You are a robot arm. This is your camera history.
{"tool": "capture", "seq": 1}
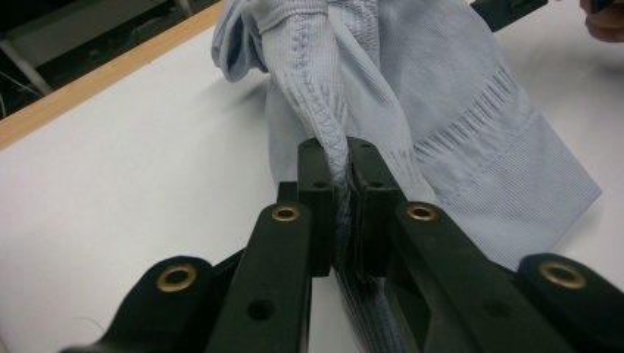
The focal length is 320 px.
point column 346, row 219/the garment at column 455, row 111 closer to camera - Point column 346, row 219
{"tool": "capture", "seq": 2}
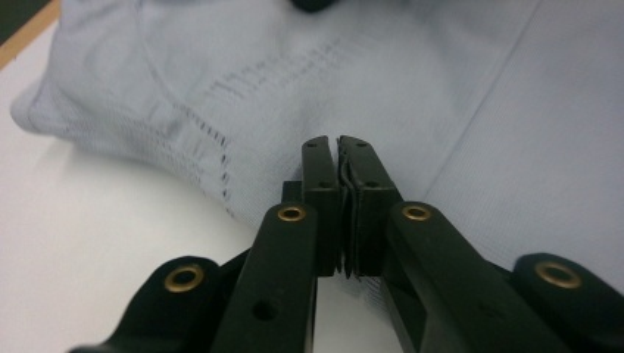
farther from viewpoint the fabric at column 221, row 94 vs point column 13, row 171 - Point column 13, row 171
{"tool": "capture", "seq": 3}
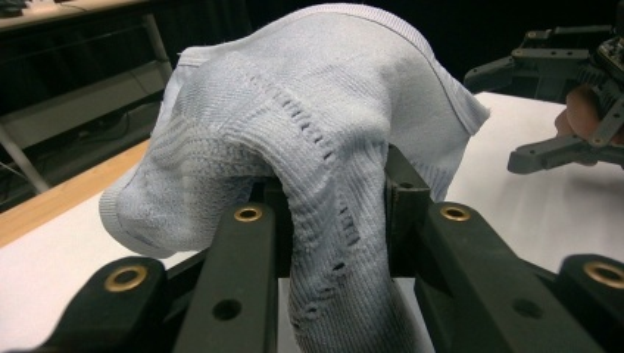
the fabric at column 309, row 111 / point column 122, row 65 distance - 186.2 cm
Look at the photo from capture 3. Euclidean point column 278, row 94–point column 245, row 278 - 5.0 cm
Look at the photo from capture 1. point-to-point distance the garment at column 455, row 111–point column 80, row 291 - 25.8 cm
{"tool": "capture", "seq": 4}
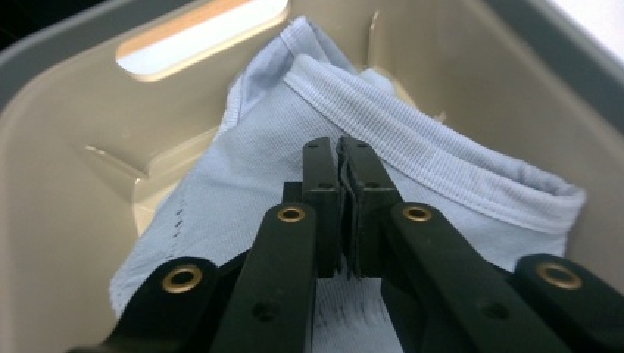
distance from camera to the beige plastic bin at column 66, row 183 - 14.4 cm
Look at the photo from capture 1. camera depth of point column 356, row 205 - 9.0 cm
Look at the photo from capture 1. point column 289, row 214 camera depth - 7.9 cm
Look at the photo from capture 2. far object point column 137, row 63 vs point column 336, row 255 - Point column 137, row 63
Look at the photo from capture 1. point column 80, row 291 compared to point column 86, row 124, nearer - Point column 80, row 291
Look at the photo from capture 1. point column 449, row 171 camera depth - 19.6 cm
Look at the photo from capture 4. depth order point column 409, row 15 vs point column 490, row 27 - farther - Point column 409, row 15
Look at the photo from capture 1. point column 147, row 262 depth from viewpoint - 20.4 cm
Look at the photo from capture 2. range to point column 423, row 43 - 14.2 cm
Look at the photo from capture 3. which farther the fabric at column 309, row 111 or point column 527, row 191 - Point column 527, row 191
